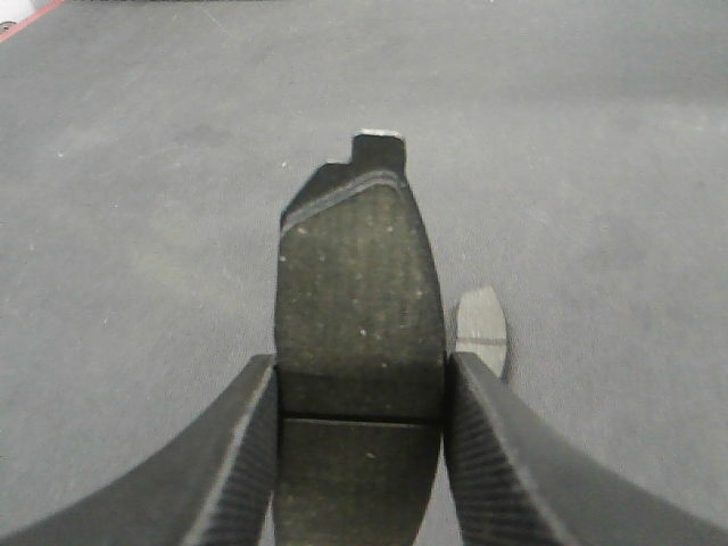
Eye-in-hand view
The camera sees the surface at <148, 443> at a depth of 37 cm.
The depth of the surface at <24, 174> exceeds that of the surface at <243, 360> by 23 cm.
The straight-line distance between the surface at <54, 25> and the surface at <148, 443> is 89 cm.
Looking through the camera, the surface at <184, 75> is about 76 cm away.
